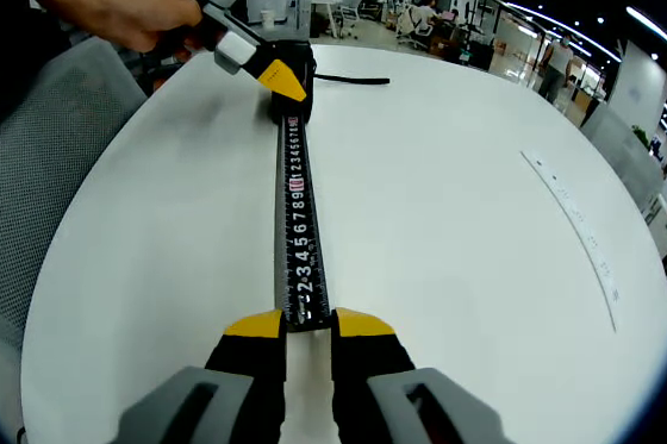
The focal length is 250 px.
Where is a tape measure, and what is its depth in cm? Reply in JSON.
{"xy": [299, 267], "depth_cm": 13.5}
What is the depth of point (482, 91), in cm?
45.0
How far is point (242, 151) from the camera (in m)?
0.234
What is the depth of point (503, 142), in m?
0.291
